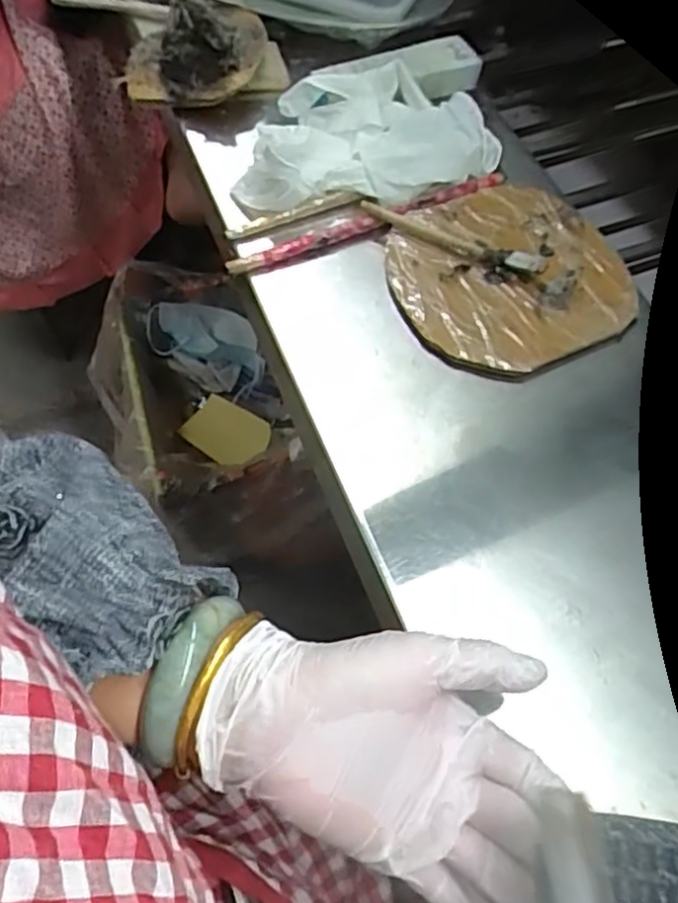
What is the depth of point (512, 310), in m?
0.45
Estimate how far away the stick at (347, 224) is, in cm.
47.6
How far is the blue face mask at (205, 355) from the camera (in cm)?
92.6
